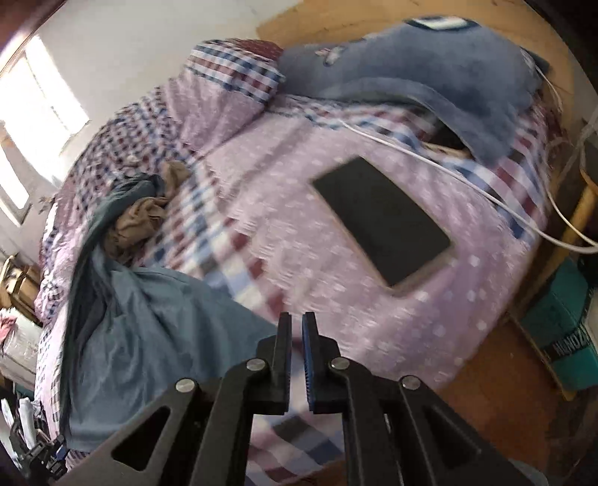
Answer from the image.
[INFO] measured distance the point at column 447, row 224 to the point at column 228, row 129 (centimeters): 62
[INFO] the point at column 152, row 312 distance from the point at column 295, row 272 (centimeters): 19
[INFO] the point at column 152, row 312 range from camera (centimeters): 24
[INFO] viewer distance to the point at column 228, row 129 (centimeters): 57
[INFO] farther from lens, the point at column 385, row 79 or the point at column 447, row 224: point at column 385, row 79
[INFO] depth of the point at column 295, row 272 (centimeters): 21
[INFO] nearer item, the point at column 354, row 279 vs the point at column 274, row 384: point at column 274, row 384
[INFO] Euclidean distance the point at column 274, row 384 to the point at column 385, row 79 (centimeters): 41
